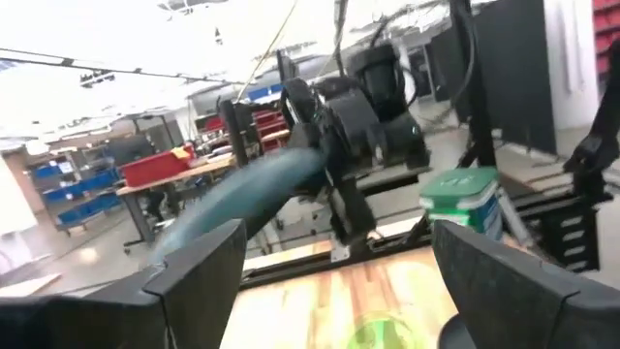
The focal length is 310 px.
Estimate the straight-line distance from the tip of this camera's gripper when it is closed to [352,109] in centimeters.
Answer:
20.3

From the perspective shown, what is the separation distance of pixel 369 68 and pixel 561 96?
4112 millimetres

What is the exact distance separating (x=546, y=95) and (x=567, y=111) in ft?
2.199

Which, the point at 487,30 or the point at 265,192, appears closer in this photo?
the point at 265,192

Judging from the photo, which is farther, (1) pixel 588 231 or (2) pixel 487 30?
(2) pixel 487 30

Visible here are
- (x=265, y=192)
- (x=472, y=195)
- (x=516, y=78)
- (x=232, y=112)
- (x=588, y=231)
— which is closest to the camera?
(x=265, y=192)

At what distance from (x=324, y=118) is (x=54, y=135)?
5819mm

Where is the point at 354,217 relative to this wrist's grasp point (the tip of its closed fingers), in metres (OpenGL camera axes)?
(0.030, -0.020, -0.198)

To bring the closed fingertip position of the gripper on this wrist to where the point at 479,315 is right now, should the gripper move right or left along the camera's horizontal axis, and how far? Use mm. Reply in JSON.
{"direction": "right", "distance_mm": 34}

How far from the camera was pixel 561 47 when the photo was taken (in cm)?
326.8

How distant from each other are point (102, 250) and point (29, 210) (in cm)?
123.8

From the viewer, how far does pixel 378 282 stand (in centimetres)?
73.3

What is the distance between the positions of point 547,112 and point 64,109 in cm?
623.7

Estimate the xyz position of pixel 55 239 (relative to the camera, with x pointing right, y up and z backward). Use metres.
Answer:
(-3.870, -0.939, -4.669)

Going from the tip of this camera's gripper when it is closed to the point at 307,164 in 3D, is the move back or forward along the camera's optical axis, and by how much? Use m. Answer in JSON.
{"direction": "forward", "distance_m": 0.202}

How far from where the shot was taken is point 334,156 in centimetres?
31.6

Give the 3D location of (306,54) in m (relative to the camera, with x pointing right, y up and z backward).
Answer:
(-0.098, 1.917, -4.897)

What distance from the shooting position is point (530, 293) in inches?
2.58

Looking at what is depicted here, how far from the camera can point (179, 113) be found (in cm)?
516.4

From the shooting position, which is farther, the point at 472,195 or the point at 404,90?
the point at 472,195

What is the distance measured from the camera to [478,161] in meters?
0.781

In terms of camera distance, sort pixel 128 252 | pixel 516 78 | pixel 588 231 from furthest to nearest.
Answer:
pixel 128 252 > pixel 516 78 > pixel 588 231

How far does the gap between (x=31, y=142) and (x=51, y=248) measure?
5.185 feet

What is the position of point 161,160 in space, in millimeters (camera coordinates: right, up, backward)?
(-1320, 148, -2721)

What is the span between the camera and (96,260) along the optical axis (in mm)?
4065

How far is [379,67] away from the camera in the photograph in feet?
1.160

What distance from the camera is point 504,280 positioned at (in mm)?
73
